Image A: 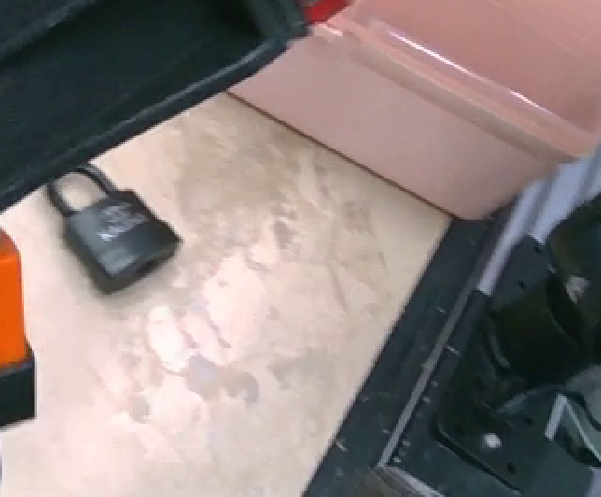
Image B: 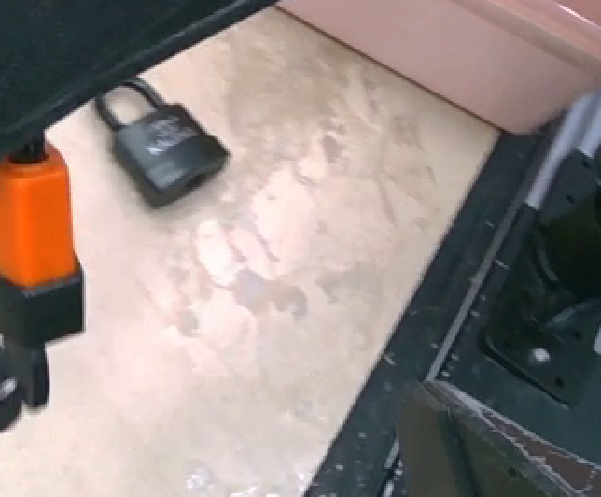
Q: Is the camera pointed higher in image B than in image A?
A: no
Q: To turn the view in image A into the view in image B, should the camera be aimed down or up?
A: down
